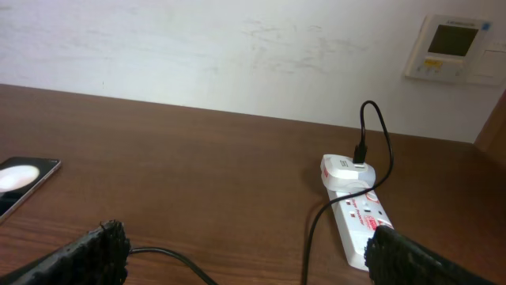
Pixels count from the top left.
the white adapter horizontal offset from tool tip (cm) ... right: 12.9
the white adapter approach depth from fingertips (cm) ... 22.5
